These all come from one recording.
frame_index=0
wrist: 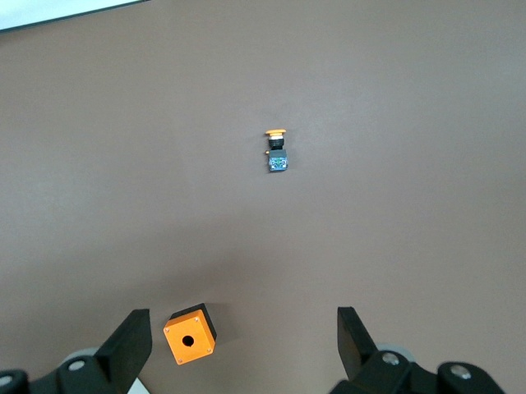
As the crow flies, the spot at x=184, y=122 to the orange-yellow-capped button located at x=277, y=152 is 18.9 cm.
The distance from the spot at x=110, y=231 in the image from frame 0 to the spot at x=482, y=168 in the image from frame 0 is 75.7 cm.
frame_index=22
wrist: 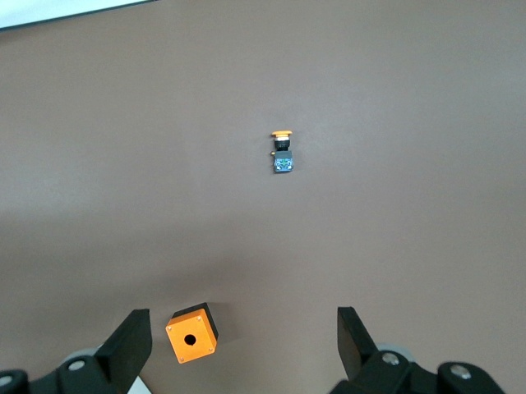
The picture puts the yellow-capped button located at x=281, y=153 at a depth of 60.0 cm.
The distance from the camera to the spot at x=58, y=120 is 61.6 cm.
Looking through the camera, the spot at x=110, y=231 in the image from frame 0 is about 63.4 cm away.
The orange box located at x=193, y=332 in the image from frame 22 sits 59.2 cm from the camera.
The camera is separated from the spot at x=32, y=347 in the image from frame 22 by 65.4 cm.
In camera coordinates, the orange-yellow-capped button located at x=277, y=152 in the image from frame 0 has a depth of 59.8 cm.
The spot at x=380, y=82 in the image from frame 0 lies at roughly 61.4 cm from the camera.
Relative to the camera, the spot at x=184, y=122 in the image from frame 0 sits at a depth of 61.6 cm.
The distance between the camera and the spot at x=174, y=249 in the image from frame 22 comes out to 64.1 cm.
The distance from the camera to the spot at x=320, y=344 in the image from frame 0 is 66.2 cm.
